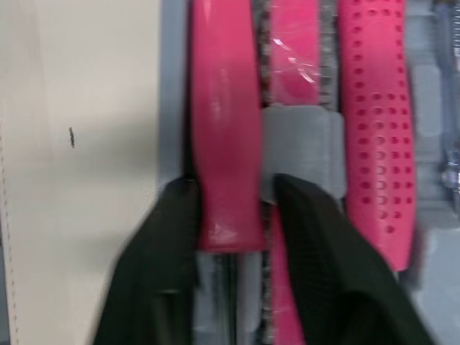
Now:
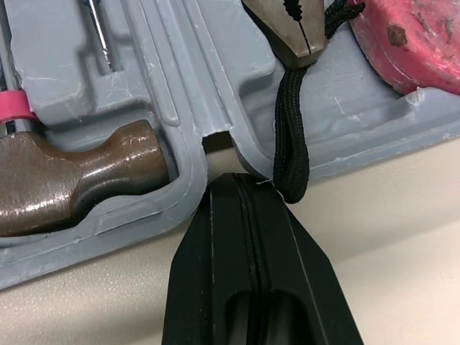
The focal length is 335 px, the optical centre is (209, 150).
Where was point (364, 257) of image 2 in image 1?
out of view
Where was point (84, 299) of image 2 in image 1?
out of view
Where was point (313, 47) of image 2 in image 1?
out of view
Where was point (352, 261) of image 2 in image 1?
out of view
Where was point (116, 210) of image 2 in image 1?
out of view
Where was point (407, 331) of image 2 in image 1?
out of view
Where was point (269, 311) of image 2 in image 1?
on the gripper
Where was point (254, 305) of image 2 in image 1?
on the gripper
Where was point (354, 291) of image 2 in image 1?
out of view
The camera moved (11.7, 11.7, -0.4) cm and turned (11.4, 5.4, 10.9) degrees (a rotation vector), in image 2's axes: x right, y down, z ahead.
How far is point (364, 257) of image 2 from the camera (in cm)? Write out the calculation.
In image 1: out of view, so can't triangulate
Estimated depth ≈ 9.9 cm
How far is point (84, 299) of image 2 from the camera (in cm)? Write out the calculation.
In image 1: out of view, so can't triangulate
Estimated depth ≈ 9.7 cm
